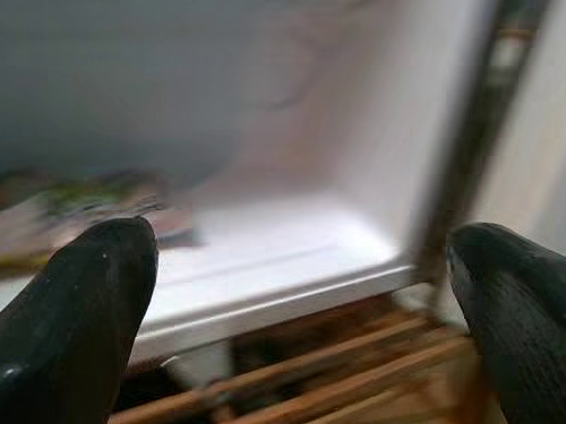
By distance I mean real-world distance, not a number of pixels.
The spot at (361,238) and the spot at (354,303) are 2 in apart.
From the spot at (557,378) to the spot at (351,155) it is 13 in.
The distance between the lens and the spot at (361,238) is 15 in.
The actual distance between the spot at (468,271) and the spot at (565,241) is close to 7 in.
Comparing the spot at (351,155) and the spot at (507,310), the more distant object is the spot at (351,155).
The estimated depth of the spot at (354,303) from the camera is 15 in.
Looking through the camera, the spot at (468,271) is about 4 in away.
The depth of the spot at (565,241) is 9 in.
